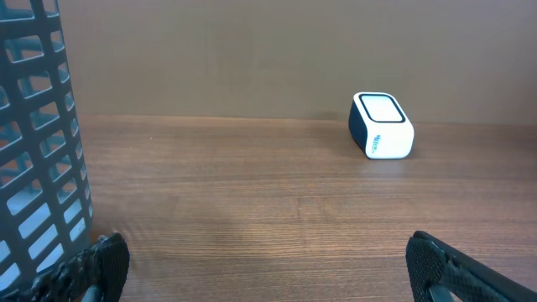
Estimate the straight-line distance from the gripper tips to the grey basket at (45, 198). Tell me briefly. It measures 19.9 cm.
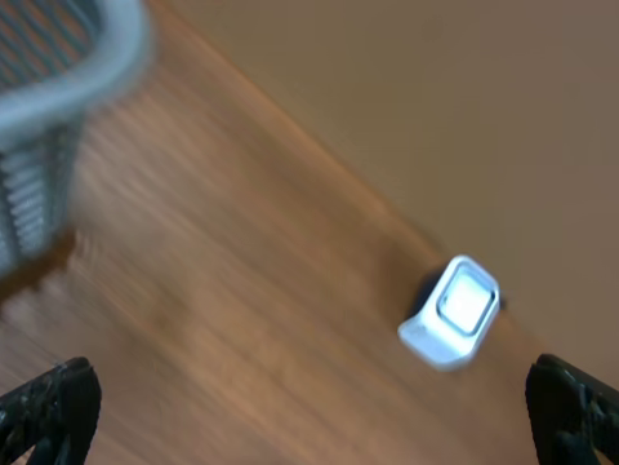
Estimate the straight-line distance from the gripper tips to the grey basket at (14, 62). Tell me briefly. It measures 37.3 cm.
